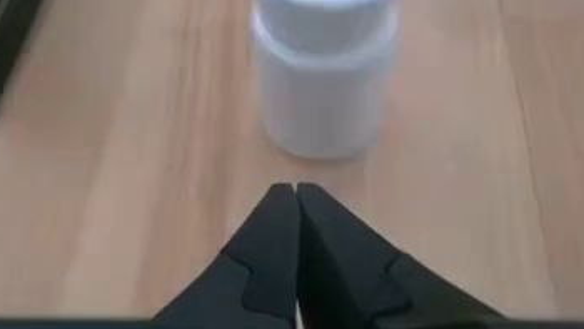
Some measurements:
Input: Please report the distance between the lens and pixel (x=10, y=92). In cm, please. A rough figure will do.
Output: Around 20cm
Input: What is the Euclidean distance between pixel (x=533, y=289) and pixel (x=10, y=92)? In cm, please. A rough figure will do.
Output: Around 19cm
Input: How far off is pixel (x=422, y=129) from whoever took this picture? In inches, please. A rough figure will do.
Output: Around 7in
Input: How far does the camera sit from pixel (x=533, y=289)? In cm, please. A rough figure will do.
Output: Around 16cm
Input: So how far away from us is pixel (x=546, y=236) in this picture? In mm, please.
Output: Around 165mm
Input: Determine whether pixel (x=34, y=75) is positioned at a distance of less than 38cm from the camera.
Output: Yes
